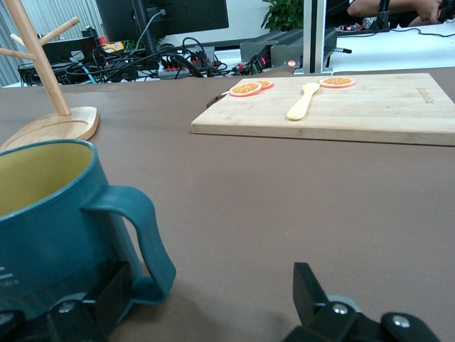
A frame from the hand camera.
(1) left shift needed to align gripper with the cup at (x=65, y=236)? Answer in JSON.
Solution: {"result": true}
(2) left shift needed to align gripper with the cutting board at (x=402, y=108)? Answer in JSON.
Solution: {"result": false}
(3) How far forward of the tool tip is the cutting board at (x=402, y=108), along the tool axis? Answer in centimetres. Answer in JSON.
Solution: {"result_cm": 19.5}
